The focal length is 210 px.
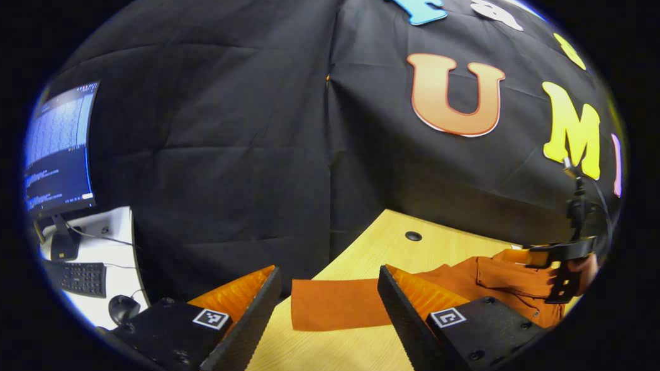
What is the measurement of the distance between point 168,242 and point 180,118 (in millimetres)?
456

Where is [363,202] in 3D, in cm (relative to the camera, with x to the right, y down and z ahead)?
(12.5, 7.2, 72.7)

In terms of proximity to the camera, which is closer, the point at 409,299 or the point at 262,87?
the point at 409,299

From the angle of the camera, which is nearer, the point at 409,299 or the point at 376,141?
the point at 409,299

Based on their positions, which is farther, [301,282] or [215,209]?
[215,209]

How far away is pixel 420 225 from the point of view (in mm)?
573

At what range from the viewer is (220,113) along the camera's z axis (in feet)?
1.648

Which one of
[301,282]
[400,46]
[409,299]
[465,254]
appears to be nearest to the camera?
[409,299]

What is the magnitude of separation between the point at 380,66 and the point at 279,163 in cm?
49.3

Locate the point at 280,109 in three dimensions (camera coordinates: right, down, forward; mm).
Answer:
(-155, -272, 580)

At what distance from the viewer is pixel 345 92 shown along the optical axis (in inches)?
24.36

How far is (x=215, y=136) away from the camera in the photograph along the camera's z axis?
1.682 feet

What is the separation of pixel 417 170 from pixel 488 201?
0.254 m

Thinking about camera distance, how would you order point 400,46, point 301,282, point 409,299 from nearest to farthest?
1. point 409,299
2. point 301,282
3. point 400,46

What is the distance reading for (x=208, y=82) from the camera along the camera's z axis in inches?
17.94

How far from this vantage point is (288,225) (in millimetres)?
672

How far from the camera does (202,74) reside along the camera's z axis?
0.439m

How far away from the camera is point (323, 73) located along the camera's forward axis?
1.998 ft

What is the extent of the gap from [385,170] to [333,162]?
18.3cm

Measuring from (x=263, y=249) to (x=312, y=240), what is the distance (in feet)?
0.611

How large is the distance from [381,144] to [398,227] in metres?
0.298

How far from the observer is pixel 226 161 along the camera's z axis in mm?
545

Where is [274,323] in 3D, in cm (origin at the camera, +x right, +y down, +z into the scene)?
(-8.2, 22.4, 21.6)
